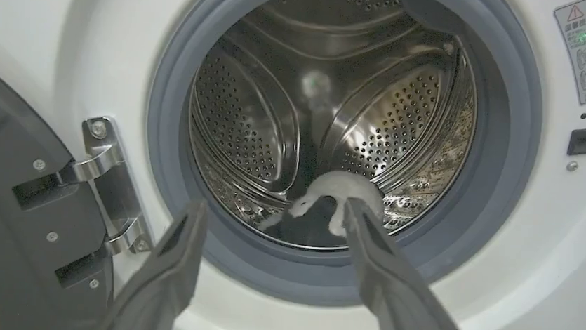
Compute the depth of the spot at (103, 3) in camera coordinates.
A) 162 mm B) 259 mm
B)

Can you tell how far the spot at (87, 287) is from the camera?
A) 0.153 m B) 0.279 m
B)

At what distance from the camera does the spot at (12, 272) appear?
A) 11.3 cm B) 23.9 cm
B)

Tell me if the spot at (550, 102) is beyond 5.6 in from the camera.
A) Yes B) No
A)

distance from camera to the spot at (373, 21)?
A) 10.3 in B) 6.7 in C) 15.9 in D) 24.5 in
D)

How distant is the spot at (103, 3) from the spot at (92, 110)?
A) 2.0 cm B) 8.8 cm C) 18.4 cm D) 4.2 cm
B)

